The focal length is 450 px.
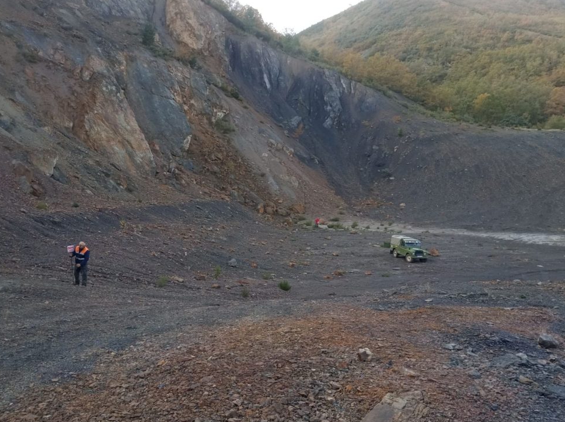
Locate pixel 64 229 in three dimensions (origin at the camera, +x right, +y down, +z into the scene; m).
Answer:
(-6.76, 0.57, 13.96)

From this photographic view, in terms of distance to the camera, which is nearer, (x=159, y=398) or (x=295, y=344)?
(x=159, y=398)

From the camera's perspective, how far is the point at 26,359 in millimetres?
6358

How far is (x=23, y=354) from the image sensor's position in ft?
21.5

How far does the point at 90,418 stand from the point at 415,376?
3935 mm

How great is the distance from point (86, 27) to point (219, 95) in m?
10.3

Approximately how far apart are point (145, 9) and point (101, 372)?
38165mm

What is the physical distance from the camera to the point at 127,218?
664 inches

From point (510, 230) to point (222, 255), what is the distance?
21.7 m

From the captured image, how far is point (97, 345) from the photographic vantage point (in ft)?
23.0

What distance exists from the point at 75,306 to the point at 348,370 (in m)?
6.10

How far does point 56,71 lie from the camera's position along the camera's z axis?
24.5m

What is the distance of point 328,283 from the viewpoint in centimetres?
1490

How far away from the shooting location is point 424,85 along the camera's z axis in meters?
55.5

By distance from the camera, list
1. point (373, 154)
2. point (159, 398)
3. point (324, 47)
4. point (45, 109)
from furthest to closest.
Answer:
point (324, 47)
point (373, 154)
point (45, 109)
point (159, 398)

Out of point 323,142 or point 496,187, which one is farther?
point 323,142

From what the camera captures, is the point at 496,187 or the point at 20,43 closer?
the point at 20,43

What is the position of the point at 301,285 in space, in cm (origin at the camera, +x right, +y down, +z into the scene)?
(60, 238, 1440)

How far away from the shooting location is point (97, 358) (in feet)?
21.2

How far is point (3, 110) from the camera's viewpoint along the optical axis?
19.1m

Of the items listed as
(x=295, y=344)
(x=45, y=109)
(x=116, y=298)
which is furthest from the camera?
(x=45, y=109)

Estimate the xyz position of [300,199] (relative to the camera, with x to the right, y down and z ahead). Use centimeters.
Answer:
(125, -84, 3198)

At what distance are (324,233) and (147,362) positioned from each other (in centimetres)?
2007
